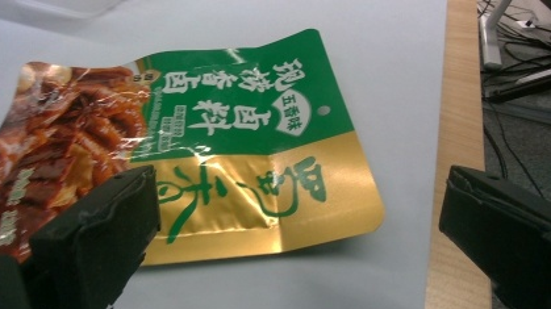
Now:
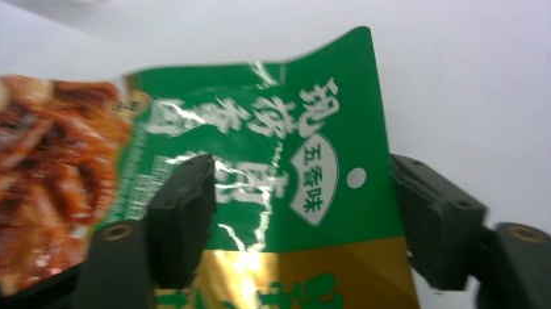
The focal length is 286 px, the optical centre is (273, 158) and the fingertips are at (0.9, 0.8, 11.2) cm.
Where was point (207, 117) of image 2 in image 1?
[207, 81]
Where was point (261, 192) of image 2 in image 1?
[252, 122]
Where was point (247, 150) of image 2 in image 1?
[239, 99]
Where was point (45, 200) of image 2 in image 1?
[87, 139]
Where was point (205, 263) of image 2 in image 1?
[220, 164]
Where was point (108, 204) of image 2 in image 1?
[143, 136]
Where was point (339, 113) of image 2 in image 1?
[305, 78]
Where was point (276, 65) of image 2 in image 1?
[253, 50]
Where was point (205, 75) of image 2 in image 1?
[201, 56]
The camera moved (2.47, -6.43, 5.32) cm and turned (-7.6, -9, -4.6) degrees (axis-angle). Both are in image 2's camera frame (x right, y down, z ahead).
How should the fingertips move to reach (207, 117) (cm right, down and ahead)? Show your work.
Match in image 1: (207, 81)
Lens distortion: small
Without the rotation = (207, 81) rotated by (7.6, 9, 4.6) degrees = (259, 37)
Shift in y = 37 − 117 = -80 px
Pixels from centre = 37 − 158 = -121 px
Depth = (focal length × move down − pixels from centre × move ahead) ÷ shift = (286 × (-6.43) − (-121) × 5.32) ÷ (-80) = (-1838.98 − (-643.72)) ÷ (-80) = -1195.26 ÷ (-80) = 14.9 cm
Right of the camera = (x − centre x) × depth ÷ focal length = (207 − 273) × 14.9 ÷ 286 = -3.4 cm
Down from the camera = (y − centre y) × depth ÷ focal length = (117 − 158) × 14.9 ÷ 286 = -2.1 cm
Offset = (right, down, depth) − fingertips = (-3.4, -2.1, 14.9) − (0.9, 0.8, 11.2) = (-4.3, -2.9, 3.7) cm
Between the fingers? no
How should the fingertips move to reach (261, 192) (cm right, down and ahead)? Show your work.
Match in image 1: (252, 122)
Lens distortion: small
Without the rotation = (252, 122) rotated by (7.6, 9, 4.6) degrees = (302, 83)
Shift in y = 83 − 192 = -109 px
Pixels from centre = 83 − 158 = -75 px
Depth = (focal length × move down − pixels from centre × move ahead) ÷ shift = (286 × (-6.43) − (-75) × 5.32) ÷ (-109) = (-1838.98 − (-399)) ÷ (-109) = -1439.98 ÷ (-109) = 13.2 cm
Right of the camera = (x − centre x) × depth ÷ focal length = (261 − 273) × 13.2 ÷ 286 = -0.6 cm
Down from the camera = (y − centre y) × depth ÷ focal length = (192 − 158) × 13.2 ÷ 286 = 1.6 cm
Offset = (right, down, depth) − fingertips = (-0.6, 1.6, 13.2) − (0.9, 0.8, 11.2) = (-1.5, 0.8, 2.0) cm
Between the fingers? no
